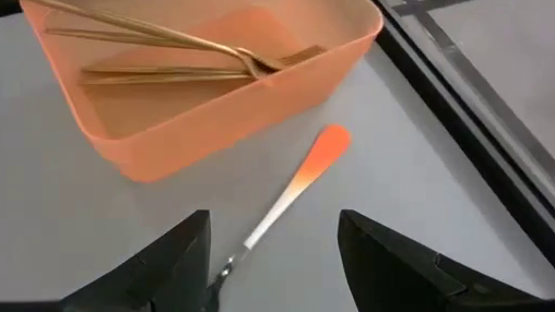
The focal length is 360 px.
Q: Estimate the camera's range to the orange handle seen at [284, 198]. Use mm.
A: Depth: 217 mm.
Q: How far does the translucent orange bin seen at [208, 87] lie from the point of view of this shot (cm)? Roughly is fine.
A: Its depth is about 25 cm.
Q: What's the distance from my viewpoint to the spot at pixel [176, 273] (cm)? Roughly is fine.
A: The spot at pixel [176, 273] sits about 7 cm away.
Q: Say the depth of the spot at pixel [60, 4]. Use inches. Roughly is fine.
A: 7 in or so.
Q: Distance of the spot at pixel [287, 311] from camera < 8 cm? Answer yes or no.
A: no
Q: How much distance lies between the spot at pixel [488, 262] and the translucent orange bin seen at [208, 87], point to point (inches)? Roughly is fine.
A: Roughly 8 in in a straight line.
